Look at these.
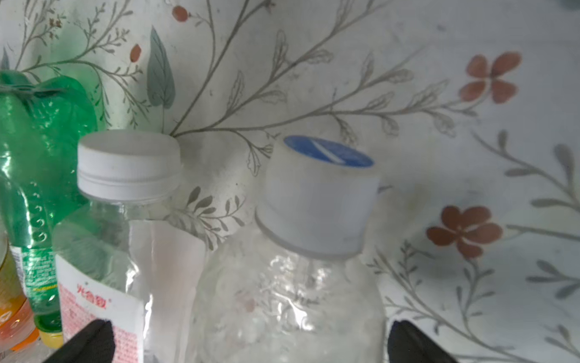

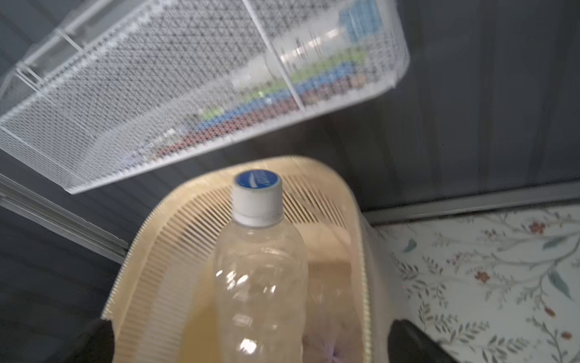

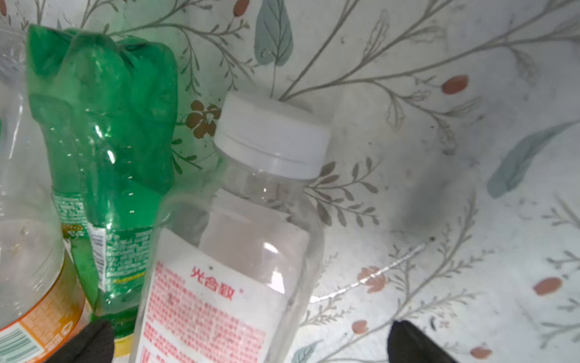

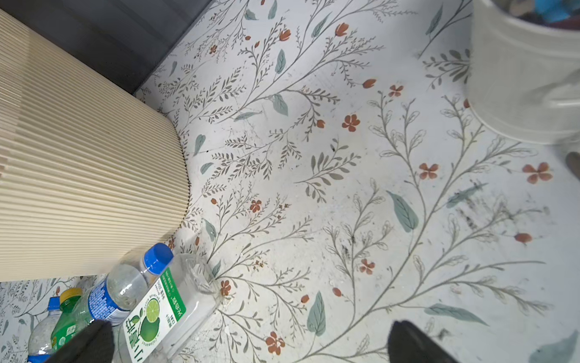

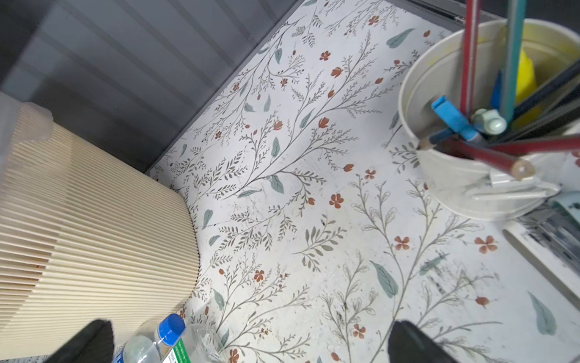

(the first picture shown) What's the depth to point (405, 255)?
Somewhere near 0.115 meters.
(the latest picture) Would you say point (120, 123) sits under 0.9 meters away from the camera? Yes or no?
Yes.
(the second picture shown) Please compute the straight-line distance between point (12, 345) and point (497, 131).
About 0.958 meters, straight-line.
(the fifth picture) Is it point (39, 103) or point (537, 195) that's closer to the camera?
The nearer one is point (537, 195).
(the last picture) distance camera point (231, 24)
Roughly 0.505 meters from the viewpoint.
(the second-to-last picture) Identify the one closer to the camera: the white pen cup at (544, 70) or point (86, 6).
That's the white pen cup at (544, 70).
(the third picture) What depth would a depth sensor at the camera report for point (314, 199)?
Roughly 0.132 meters.
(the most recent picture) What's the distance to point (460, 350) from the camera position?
Roughly 0.245 meters from the viewpoint.
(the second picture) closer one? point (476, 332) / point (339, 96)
The closer one is point (339, 96).
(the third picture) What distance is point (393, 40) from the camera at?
I'd say 0.110 meters.
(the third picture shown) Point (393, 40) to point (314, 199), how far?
It's about 0.066 meters.
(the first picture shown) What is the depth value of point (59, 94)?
I'd estimate 0.123 meters.
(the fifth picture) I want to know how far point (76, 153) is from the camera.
I'd estimate 0.305 meters.
